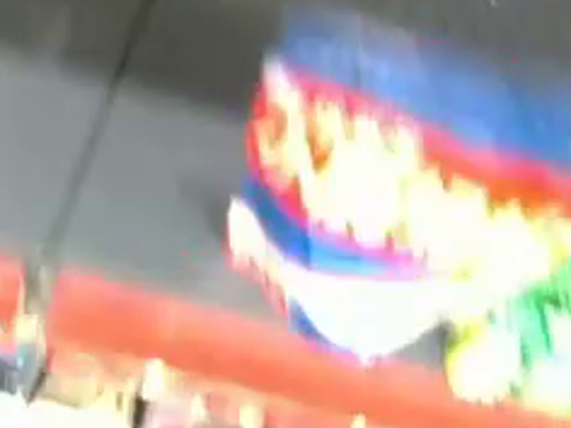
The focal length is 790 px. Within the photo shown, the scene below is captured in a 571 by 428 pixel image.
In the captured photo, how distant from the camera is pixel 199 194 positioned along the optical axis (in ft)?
1.43

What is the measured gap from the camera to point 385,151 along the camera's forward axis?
0.32 meters

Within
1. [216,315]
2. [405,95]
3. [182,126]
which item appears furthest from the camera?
[182,126]

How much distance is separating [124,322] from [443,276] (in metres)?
0.15

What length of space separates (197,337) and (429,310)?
11.1cm

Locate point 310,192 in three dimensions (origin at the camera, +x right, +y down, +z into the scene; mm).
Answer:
(9, -9, 336)

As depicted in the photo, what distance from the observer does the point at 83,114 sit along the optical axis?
1.467ft

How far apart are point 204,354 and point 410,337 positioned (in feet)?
0.34

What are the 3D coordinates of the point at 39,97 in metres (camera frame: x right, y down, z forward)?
(-0.141, -0.066, 0.444)

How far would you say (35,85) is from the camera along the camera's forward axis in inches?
17.68

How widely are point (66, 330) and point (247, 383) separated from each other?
0.308ft

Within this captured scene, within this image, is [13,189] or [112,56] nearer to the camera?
[13,189]

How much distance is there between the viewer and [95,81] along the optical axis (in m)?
0.47

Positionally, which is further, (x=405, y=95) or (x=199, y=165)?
(x=199, y=165)

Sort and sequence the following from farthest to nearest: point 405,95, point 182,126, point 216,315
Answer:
point 182,126, point 216,315, point 405,95

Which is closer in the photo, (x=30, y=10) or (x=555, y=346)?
(x=555, y=346)

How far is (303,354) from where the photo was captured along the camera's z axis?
39.5 cm

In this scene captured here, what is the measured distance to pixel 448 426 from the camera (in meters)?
0.42

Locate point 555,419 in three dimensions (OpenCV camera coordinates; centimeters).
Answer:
(13.6, 10.6, 42.3)

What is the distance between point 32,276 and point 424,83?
0.654ft

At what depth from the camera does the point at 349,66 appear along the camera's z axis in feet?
0.99

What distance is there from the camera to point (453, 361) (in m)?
0.41

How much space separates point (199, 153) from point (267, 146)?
0.435 feet
